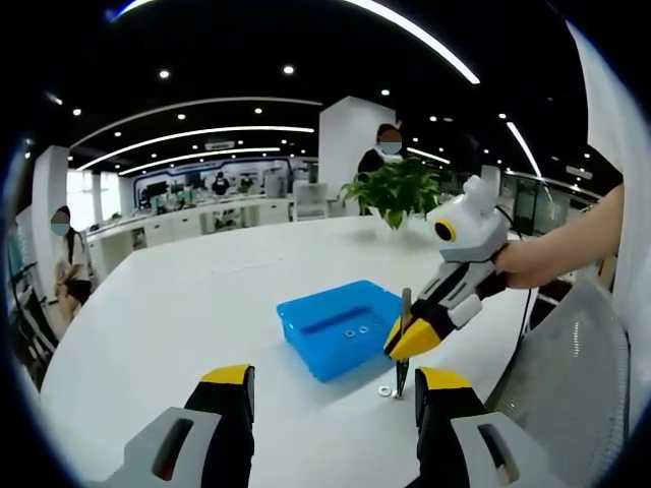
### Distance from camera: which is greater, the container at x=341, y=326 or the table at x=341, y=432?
The container.

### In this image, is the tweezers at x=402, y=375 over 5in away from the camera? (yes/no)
Yes.

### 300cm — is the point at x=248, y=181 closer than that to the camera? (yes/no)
No.

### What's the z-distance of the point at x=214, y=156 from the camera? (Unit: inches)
~156.0in.

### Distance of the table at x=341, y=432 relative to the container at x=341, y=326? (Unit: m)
~0.177m.

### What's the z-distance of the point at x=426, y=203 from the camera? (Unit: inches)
~28.4in.

